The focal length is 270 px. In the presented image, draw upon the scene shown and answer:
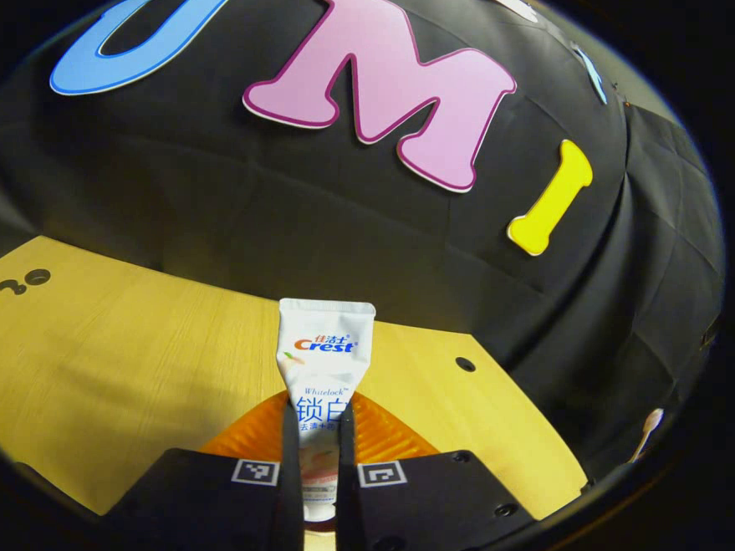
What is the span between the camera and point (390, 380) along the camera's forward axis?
1.261 ft

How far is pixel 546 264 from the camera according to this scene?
0.54 m

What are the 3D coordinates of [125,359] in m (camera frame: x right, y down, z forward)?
(-0.262, 0.110, 0.190)

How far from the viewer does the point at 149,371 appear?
199 millimetres

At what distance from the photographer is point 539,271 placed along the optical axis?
0.55 metres

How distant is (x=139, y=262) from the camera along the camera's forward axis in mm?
340

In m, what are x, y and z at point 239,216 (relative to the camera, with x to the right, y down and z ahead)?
(-0.180, -0.096, 0.341)

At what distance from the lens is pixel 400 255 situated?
43.8cm

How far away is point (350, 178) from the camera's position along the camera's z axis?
0.34 metres

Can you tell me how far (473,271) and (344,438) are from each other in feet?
1.53

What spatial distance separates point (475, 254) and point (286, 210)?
1.120 feet

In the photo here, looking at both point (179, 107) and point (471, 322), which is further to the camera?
point (471, 322)

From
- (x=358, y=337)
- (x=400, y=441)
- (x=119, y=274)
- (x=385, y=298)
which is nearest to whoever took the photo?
(x=400, y=441)

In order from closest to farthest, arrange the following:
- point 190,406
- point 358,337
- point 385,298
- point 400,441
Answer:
point 400,441, point 358,337, point 190,406, point 385,298

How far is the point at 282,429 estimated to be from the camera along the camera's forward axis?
0.09 m

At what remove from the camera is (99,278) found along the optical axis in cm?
26.0

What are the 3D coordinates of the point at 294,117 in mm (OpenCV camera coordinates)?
(-81, -224, 270)

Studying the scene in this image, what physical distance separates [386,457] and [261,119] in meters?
0.38

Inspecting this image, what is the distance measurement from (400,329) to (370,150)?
39.4 centimetres

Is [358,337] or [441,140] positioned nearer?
[358,337]

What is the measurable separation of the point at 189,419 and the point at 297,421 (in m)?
0.18

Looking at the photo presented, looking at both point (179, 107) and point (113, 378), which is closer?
point (113, 378)

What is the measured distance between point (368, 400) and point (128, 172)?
43.6 centimetres
